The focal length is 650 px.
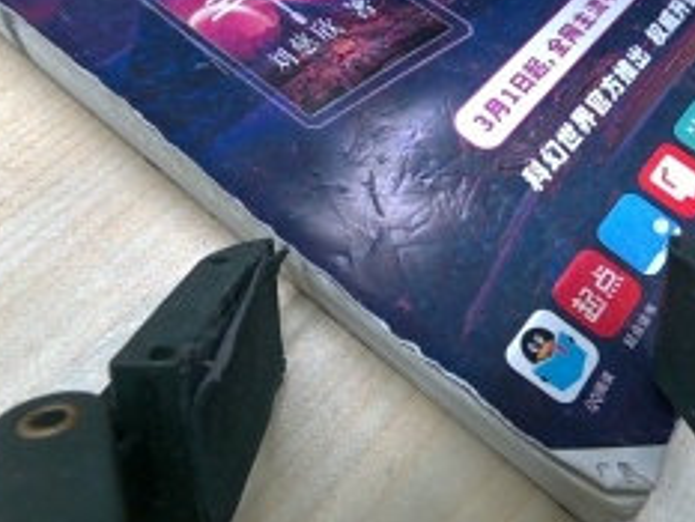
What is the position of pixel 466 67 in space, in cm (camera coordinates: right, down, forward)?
(2.3, -3.8, 12.3)

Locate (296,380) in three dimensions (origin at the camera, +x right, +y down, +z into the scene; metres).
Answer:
(-0.008, 0.019, 0.108)

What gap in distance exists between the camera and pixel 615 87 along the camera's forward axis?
12.4 centimetres

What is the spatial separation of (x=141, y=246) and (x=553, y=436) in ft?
0.25

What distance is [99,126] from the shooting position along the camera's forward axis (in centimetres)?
12.7

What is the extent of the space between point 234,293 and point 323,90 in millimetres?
55

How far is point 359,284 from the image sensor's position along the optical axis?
10.5 cm

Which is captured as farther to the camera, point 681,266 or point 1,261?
point 1,261

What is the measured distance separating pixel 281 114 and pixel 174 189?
0.02 metres

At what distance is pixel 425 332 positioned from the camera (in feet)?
0.34

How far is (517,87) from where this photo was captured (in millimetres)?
122

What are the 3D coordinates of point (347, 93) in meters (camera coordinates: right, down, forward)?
(0.000, -0.031, 0.120)

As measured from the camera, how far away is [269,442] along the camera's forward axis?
10.4 centimetres

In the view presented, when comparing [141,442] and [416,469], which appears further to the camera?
[416,469]

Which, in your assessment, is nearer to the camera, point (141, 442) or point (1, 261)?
point (141, 442)

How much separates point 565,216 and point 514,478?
1.78 inches

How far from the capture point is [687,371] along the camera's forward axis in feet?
0.27

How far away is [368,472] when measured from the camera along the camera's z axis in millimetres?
102

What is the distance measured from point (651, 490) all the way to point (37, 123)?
4.89 inches

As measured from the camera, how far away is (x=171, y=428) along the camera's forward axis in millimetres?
63
